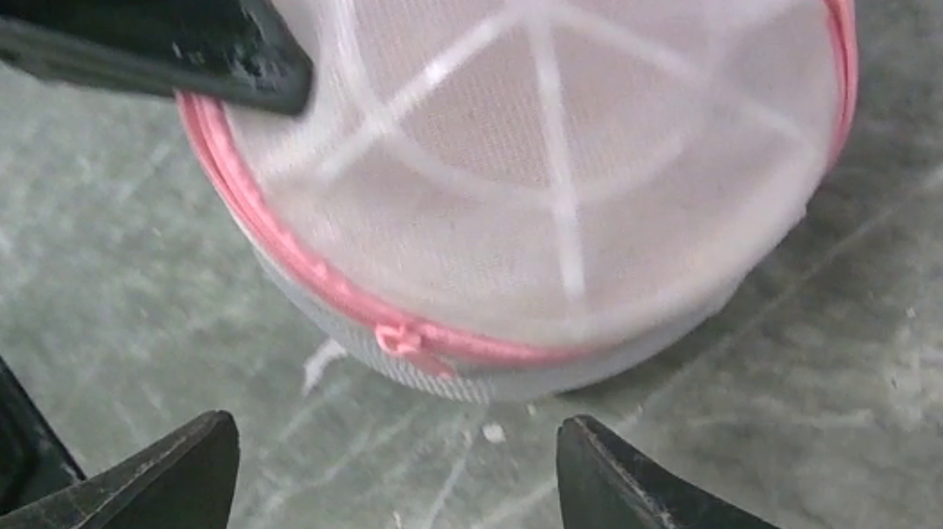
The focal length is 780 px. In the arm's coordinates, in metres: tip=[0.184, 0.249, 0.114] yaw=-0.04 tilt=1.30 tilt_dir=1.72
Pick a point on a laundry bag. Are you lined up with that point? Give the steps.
Laundry bag: pixel (522, 197)
Spot straight below the gripper: (614, 503)
Gap right in the image: about 0.020 m (measured parallel to the ground, though from here the point appears left of the landing spot)
Gap up in the image: about 0.053 m
Image right, in the arm's axes = (cos(yaw), sin(yaw)) = (cos(-0.04), sin(-0.04)) = (0.999, -0.040)
Image up, in the arm's axes = (-sin(yaw), cos(yaw)) = (0.040, 0.999)
Move = gap right * image right + gap up * image up = 0.020 * (0.999, -0.040) + 0.053 * (0.040, 0.999) = (0.022, 0.052) m
Goal = tip + move = (0.184, 0.249) + (0.022, 0.052) = (0.206, 0.301) m
Distance to move = sqrt(0.022^2 + 0.052^2) = 0.056 m
Lined up (within 0.02 m)? 0.056 >= 0.02, so no
